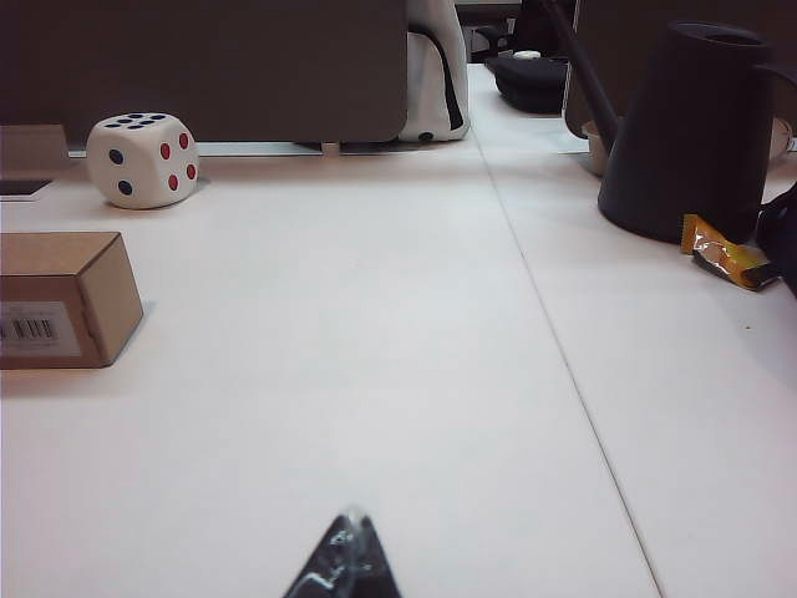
How far to the left or right of where the gripper is pointing is the brown cardboard box near x=70, y=304?
left: 20 cm
How much does the wrist need to advance for the fingertips to be even with the brown cardboard box near x=70, y=304?
22 cm
